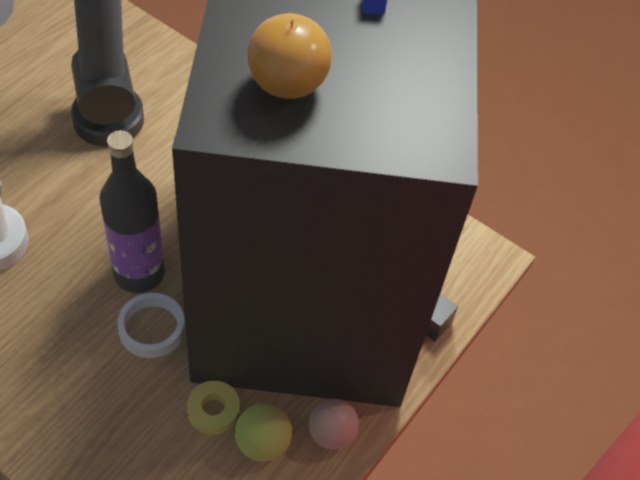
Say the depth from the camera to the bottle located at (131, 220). It's 4.1ft away.
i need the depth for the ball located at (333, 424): It's 4.1ft away.
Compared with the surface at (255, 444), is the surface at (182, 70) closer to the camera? Nope.
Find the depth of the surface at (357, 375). 4.1ft from the camera.
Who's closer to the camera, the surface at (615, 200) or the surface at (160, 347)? Pretty sure it's the surface at (160, 347).
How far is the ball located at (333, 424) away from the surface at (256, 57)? I'd say 1.7ft.
